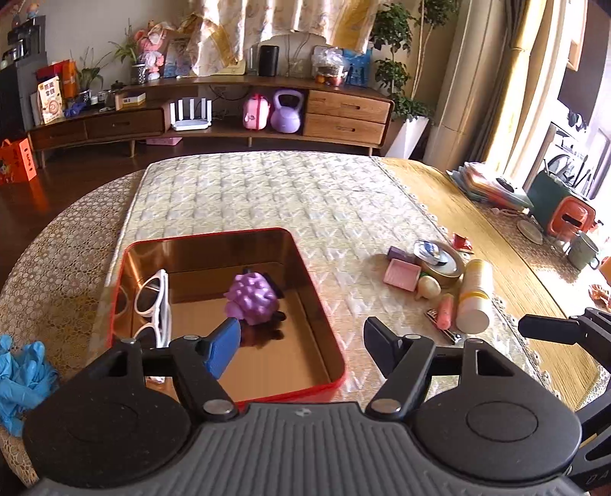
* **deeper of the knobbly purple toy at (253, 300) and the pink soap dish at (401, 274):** The pink soap dish
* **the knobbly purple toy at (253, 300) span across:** 5cm
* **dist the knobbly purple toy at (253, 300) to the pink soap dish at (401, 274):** 21cm
